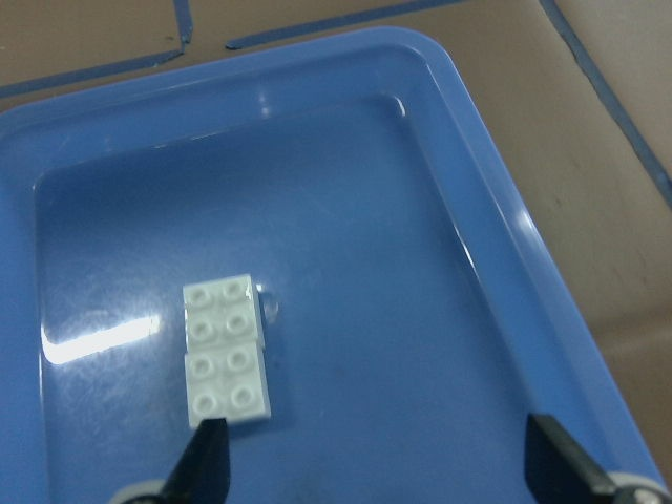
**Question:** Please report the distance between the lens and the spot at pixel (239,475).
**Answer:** 214 millimeters.

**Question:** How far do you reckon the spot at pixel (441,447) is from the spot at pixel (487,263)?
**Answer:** 89 millimeters.

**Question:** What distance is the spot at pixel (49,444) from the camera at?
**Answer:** 220 millimeters.

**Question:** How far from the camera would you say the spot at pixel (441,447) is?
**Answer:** 216 millimeters.

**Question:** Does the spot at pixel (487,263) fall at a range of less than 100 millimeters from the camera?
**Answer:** No.

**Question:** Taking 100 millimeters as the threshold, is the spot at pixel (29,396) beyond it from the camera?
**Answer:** Yes.

